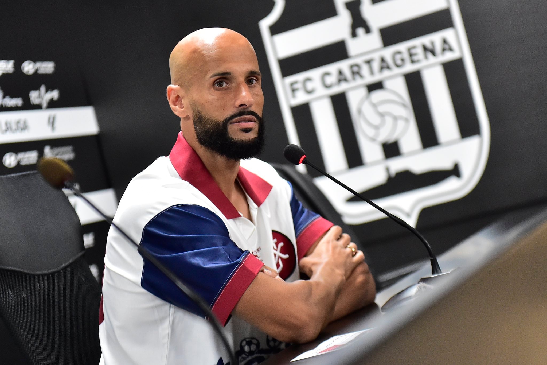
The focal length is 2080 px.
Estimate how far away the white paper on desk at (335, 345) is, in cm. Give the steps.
Edges: (290, 361), (370, 328)
Actual span parallel to the image plane ≈ 13.7 cm
Span in the image = √((370 − 290)² + (361 − 328)²) = 87 px
Depth = focal length × actual span / span in the image = 2080 × 13.7 / 87 = 327.5 cm
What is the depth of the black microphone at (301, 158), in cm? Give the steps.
Edges: (290, 144), (414, 295)
Actual span parallel to the image plane ≈ 33.1 cm
Span in the image = √((414 − 290)² + (295 − 144)²) = 195 px
Depth = focal length × actual span / span in the image = 2080 × 33.1 / 195 = 353.1 cm
